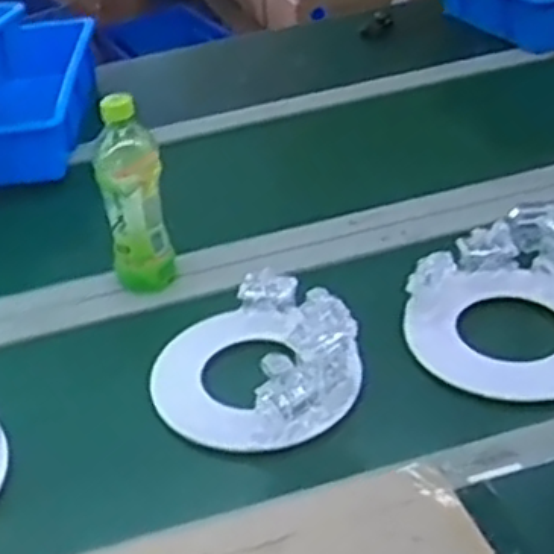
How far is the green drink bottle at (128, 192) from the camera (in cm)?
96.2
